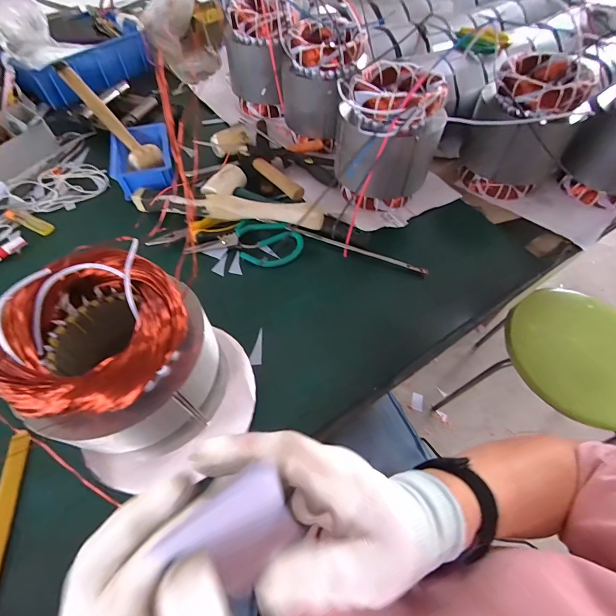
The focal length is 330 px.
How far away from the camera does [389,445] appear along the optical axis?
54.0 cm

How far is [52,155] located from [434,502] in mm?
858

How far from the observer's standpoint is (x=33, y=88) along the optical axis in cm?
72.0

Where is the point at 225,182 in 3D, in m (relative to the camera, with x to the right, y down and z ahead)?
(-0.142, -0.216, 0.568)

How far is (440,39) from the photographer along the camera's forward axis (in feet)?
2.266

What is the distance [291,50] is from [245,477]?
0.657m

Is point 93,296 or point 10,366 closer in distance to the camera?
point 10,366

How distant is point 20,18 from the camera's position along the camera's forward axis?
2.324 feet

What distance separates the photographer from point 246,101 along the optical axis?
73.9cm

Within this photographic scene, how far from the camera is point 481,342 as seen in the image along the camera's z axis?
1.309m

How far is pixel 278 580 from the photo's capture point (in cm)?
14.4

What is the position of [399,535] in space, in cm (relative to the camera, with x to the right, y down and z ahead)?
(4.9, 12.2, 17.6)

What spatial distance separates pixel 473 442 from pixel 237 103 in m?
1.256

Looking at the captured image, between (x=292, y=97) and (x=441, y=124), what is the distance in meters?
0.295

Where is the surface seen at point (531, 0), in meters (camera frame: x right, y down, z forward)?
(0.559, -0.769, 0.826)

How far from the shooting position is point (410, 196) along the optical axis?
0.589m

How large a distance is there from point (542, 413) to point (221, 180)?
44.39 inches

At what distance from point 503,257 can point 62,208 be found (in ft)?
2.591

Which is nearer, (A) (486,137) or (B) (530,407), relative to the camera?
(A) (486,137)

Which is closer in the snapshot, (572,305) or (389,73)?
(389,73)

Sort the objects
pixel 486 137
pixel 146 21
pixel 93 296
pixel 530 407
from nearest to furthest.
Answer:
pixel 93 296 → pixel 486 137 → pixel 146 21 → pixel 530 407

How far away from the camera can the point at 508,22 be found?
82.1cm

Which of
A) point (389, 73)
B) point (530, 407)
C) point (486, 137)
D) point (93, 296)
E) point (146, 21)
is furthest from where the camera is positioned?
point (530, 407)
